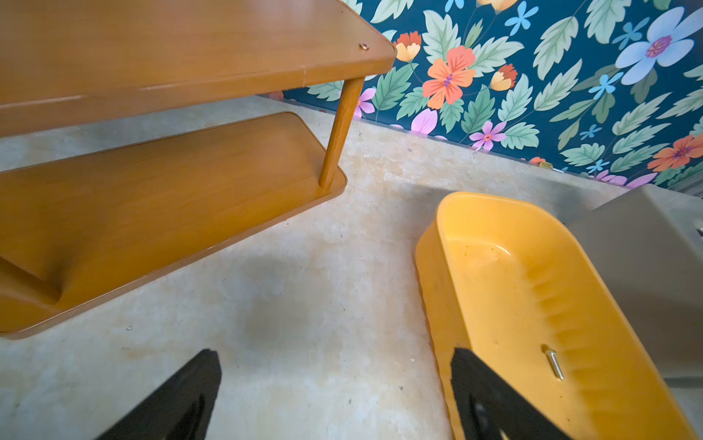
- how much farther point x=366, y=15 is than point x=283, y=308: 4 inches
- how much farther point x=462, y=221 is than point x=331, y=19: 3 inches
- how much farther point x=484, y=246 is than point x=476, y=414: 8 inches
